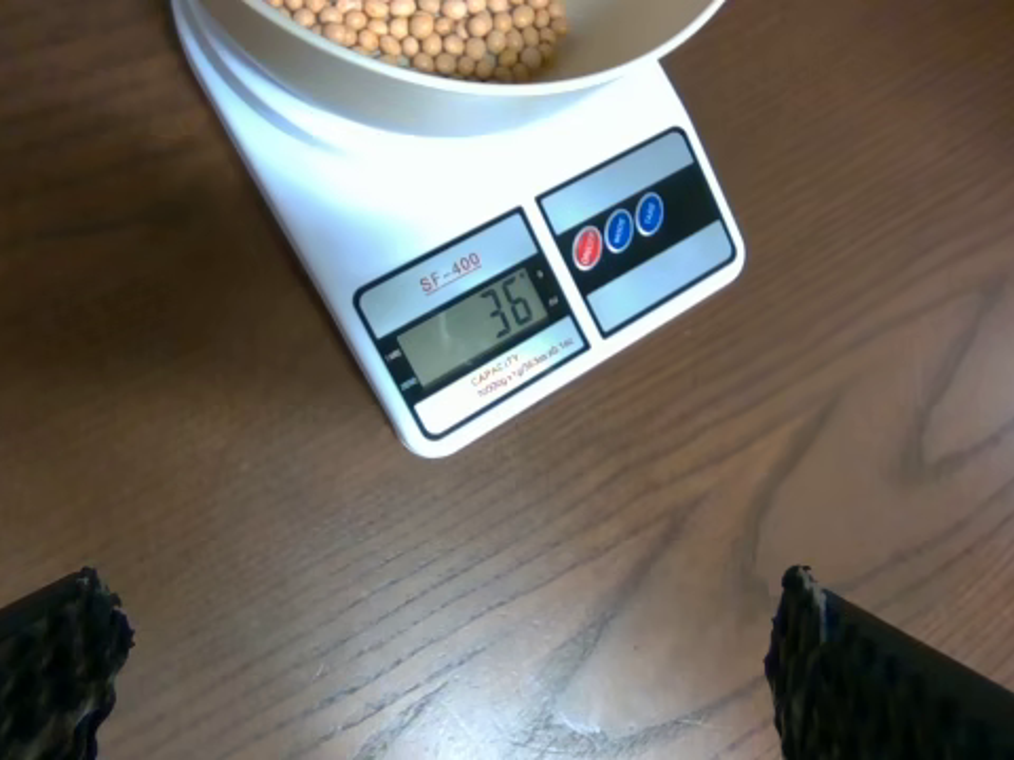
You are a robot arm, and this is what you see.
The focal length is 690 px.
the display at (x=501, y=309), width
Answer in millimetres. 20 mm.
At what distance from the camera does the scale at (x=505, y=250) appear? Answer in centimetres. 23.2 cm.
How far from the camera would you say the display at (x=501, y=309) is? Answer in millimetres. 231 mm.
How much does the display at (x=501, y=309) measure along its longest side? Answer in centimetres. 5.1 cm.
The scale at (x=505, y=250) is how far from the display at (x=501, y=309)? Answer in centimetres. 2.0 cm.
